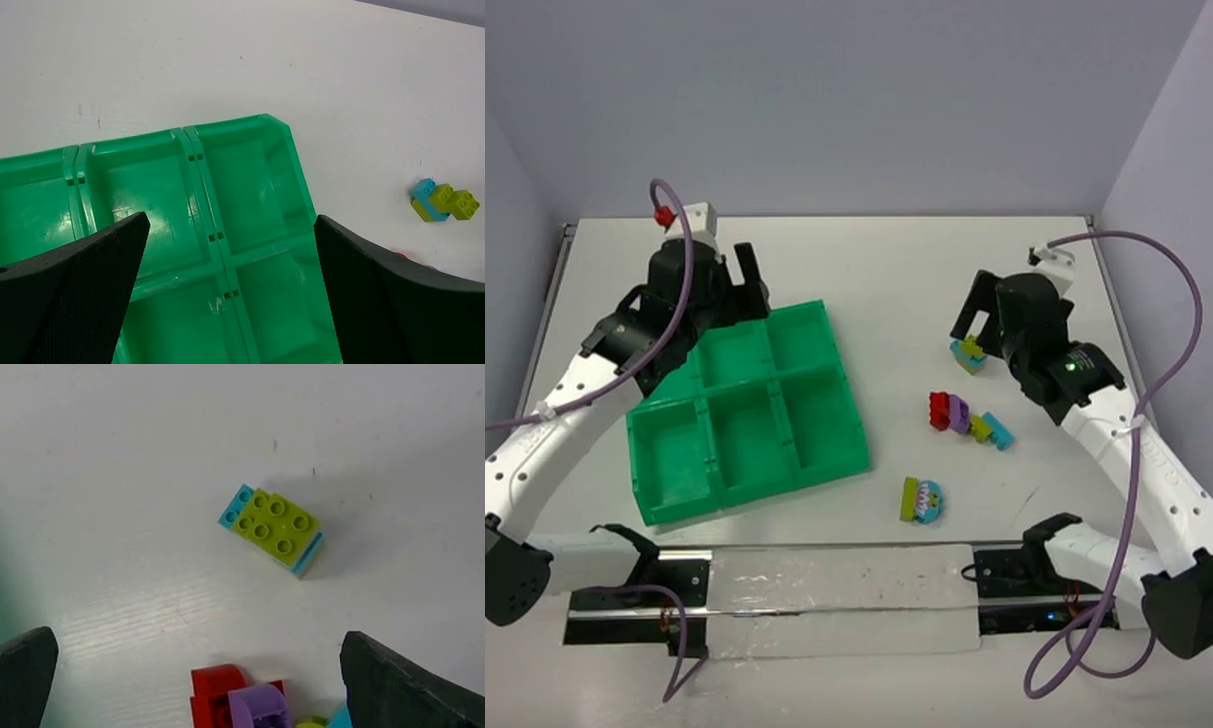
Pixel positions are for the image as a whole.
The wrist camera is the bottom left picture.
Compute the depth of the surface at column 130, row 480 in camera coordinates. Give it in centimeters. about 39.8 centimeters
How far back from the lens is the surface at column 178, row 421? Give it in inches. about 15.7 inches
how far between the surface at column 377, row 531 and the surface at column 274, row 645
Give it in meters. about 0.108 meters
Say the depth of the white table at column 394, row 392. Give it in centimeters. about 36.8 centimeters
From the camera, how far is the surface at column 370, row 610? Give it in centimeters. about 34.6 centimeters
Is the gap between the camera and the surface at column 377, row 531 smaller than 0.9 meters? yes
